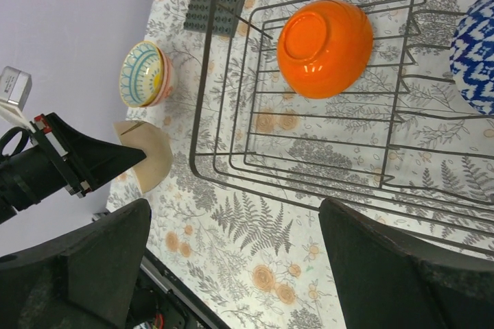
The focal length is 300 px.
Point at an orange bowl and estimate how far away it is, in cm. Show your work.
Position in the image: (324, 41)
Edges: (281, 31), (365, 65)
Apparent span = √((365 − 281)² + (65 − 31)²) = 91 px
Actual span ≈ 10.3 cm
Distance = focal length × actual span ÷ apparent span = 300 × 10.3 ÷ 91 = 34.0 cm
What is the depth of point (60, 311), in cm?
7.4
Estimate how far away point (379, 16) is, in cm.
35.1
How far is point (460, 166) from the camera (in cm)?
30.2
